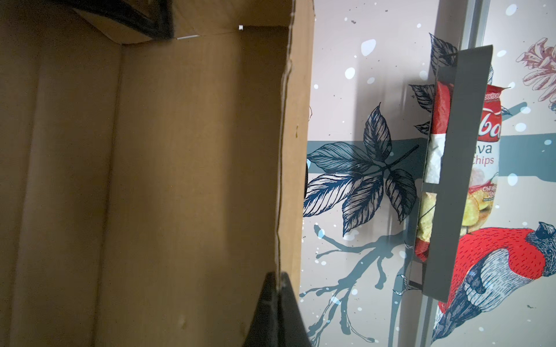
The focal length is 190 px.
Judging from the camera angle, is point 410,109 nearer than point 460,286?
Yes

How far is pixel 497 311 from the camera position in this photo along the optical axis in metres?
0.470

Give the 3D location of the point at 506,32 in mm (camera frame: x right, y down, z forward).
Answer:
(444, -252, 377)

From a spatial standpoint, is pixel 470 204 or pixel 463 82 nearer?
pixel 463 82

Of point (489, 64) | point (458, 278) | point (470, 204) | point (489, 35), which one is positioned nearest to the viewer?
point (489, 64)

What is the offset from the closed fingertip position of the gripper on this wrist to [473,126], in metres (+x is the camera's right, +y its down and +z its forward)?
(0.286, -0.111, 0.188)

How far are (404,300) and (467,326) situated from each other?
147mm

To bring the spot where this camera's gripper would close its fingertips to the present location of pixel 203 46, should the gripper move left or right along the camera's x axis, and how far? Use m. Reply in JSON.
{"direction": "left", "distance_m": 0.051}

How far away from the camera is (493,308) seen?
18.54 inches

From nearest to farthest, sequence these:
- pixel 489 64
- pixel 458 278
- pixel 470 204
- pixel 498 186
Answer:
pixel 489 64 < pixel 470 204 < pixel 498 186 < pixel 458 278

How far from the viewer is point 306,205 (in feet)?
1.848

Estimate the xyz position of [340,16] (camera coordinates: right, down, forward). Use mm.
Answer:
(145, -335, 451)

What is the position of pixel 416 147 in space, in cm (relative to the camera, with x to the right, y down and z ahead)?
(32.8, -5.2, 46.0)

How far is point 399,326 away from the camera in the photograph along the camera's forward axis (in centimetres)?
54.2

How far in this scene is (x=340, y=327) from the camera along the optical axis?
0.596 m

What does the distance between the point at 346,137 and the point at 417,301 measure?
17.73 inches

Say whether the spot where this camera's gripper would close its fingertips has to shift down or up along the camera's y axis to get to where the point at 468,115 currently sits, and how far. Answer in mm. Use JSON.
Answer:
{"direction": "up", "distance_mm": 126}

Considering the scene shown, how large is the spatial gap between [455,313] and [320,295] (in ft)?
1.105

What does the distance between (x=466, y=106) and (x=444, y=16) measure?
0.251 m

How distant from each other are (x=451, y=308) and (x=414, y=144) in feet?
1.337

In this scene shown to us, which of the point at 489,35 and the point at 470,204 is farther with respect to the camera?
the point at 489,35

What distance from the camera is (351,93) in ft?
1.568

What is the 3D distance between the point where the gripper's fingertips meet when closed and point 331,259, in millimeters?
539

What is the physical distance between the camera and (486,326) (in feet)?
1.581

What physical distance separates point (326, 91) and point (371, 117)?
125mm

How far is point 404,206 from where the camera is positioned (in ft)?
1.610

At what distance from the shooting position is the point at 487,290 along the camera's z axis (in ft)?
1.539
